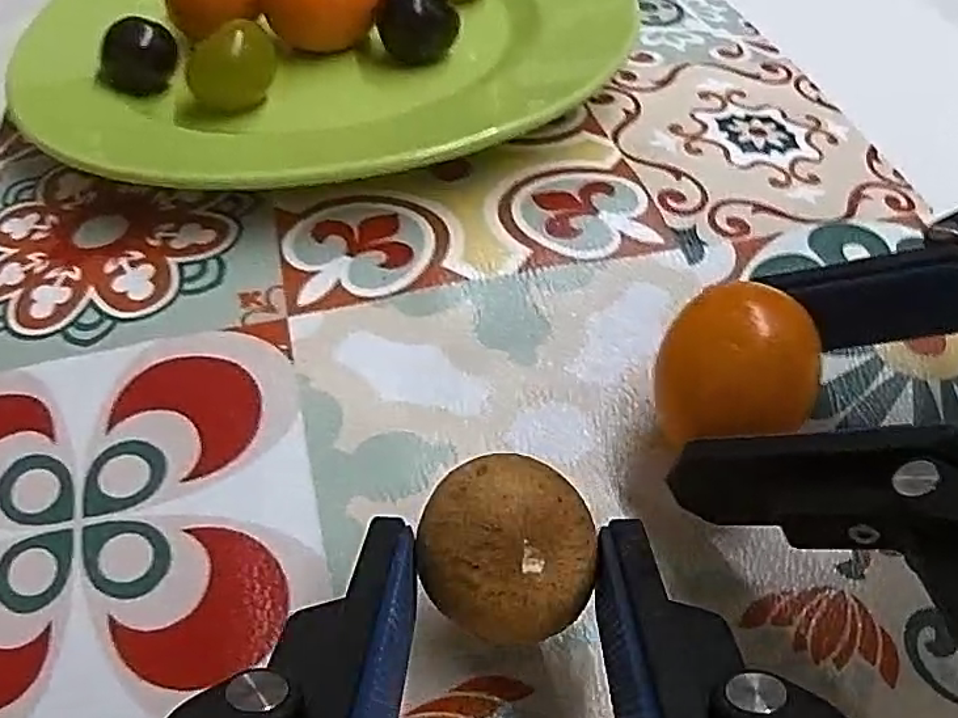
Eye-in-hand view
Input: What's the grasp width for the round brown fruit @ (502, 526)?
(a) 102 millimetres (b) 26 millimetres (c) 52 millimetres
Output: b
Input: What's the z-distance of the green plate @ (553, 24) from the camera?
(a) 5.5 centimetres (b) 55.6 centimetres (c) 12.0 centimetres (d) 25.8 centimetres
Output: d
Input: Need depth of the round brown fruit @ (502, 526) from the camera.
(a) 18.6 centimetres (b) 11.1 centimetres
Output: b
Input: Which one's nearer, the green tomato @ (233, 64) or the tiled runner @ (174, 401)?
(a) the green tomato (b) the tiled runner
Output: b
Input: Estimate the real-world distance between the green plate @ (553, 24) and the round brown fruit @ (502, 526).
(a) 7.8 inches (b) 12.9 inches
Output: a
